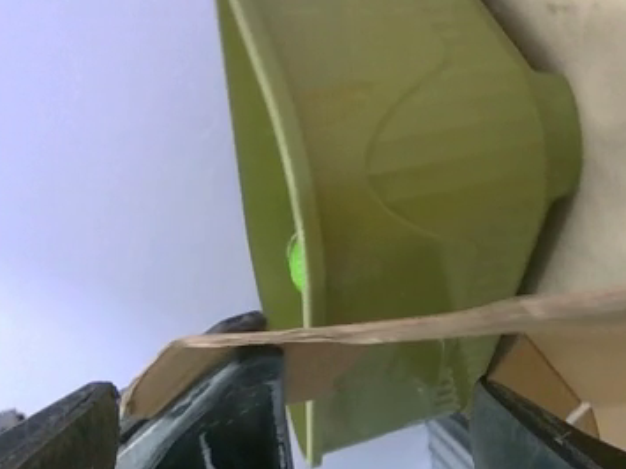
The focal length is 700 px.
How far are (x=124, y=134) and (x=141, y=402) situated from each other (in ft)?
1.835

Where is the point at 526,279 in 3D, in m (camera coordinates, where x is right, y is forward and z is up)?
(0.149, 0.488, -0.032)

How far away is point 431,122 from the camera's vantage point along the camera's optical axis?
0.368 meters

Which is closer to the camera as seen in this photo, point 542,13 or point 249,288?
point 542,13

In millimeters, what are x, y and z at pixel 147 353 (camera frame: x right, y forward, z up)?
(-178, 730, -127)

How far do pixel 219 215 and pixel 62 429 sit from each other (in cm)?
62.5

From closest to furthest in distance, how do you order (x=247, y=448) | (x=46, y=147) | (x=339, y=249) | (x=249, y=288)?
(x=247, y=448)
(x=339, y=249)
(x=46, y=147)
(x=249, y=288)

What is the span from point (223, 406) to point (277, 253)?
520 millimetres

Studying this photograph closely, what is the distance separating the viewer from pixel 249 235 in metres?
0.684

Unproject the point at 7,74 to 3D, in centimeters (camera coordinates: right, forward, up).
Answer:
(-29.4, 67.7, 15.3)

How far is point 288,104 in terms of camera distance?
35.1cm

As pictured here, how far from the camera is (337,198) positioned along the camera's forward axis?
0.348 metres

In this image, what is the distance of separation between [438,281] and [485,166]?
7.5 centimetres

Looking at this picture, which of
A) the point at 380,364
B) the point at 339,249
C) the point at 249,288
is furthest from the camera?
the point at 249,288

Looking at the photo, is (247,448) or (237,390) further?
(247,448)

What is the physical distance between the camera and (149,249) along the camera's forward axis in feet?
2.361

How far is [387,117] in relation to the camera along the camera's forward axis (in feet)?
1.194

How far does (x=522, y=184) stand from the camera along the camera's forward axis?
0.384m

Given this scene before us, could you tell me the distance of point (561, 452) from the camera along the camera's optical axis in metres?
0.098

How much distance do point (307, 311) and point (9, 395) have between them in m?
0.473

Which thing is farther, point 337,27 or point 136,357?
point 136,357

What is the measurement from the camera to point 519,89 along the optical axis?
15.14 inches

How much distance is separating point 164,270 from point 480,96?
0.438 metres
